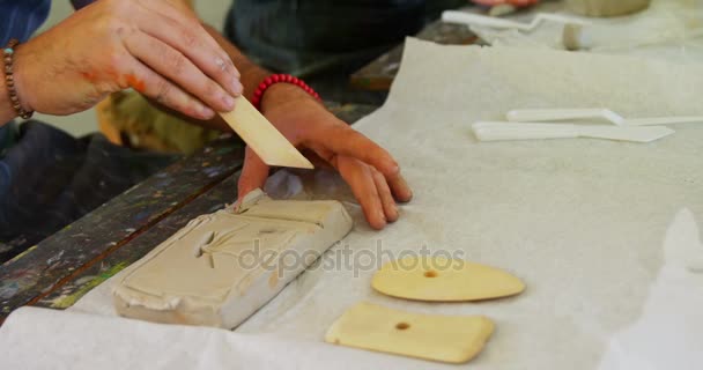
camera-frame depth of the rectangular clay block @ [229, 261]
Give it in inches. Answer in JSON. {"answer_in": 32.4}
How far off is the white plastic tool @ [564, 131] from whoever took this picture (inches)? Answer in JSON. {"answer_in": 40.5}
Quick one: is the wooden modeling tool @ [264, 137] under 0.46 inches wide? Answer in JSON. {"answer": false}
